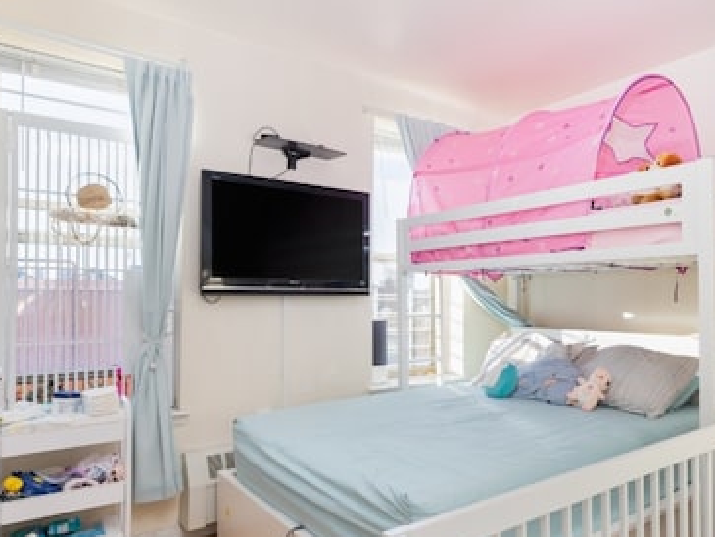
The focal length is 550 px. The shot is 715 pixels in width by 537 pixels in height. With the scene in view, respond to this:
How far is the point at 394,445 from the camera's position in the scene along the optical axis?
1.93 meters

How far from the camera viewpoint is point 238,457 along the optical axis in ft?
8.17

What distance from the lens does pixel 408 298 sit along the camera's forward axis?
3.38 metres

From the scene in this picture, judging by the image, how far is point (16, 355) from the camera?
2587mm

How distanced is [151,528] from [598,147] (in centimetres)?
267

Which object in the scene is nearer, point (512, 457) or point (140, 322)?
point (512, 457)

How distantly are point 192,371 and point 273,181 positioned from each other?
1056 millimetres

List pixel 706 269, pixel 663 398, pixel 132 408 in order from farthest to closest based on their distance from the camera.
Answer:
pixel 132 408 > pixel 663 398 > pixel 706 269

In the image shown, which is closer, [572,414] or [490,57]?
[572,414]

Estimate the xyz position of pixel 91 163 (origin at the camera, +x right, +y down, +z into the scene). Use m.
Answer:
(-1.17, -0.47, 2.78)

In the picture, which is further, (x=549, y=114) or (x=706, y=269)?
(x=549, y=114)

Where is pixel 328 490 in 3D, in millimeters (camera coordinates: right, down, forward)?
(-82, 707, 1754)

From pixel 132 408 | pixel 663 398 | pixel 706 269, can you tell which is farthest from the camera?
pixel 132 408

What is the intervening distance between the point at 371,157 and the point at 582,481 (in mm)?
2664

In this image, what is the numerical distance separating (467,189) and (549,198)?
2.34ft

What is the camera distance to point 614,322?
3131 mm

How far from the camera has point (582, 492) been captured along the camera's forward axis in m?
1.07

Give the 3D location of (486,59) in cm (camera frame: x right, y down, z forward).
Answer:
(74, -117, 304)

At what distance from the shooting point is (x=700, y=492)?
1.35 metres

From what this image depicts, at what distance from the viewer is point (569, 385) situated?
2523 millimetres

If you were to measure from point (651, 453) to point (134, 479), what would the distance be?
228 centimetres

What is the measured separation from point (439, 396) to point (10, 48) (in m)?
2.46

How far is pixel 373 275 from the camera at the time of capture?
3496 mm
